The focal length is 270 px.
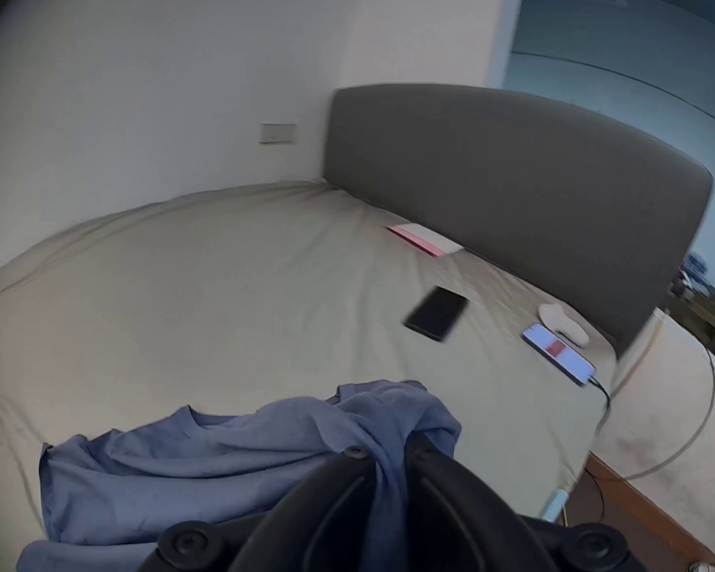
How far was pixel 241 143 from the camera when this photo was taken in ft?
3.64

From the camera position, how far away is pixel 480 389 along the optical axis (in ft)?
1.16

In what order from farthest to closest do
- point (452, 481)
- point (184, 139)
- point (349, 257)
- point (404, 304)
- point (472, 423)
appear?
point (184, 139)
point (349, 257)
point (404, 304)
point (472, 423)
point (452, 481)

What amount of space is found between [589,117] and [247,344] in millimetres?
841

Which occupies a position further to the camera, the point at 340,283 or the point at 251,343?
the point at 340,283

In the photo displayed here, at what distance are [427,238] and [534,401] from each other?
1.934 feet

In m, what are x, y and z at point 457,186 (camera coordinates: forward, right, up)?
(0.766, 0.293, 0.309)

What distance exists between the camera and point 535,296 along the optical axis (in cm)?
60.8

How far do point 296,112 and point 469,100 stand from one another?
86.5 cm

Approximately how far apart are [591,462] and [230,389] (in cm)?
105.9

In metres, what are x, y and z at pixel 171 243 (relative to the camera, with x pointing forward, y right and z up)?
(0.658, -0.518, 0.128)

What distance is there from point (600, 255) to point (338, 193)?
102.5 centimetres

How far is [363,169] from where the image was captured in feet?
3.61

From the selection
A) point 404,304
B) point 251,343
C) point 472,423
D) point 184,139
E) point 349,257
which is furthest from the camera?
point 184,139

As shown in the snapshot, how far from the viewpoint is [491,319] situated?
50.9 cm

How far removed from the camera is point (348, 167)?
1185 mm

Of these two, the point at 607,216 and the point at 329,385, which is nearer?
the point at 329,385

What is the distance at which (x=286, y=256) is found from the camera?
0.63m

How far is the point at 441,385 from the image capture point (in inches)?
14.06

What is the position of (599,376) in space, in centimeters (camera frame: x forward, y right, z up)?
(38.1, 48.2, -17.1)

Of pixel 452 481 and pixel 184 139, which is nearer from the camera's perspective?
pixel 452 481

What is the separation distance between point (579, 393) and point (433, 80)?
103.0 centimetres

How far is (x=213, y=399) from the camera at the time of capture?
0.981 feet
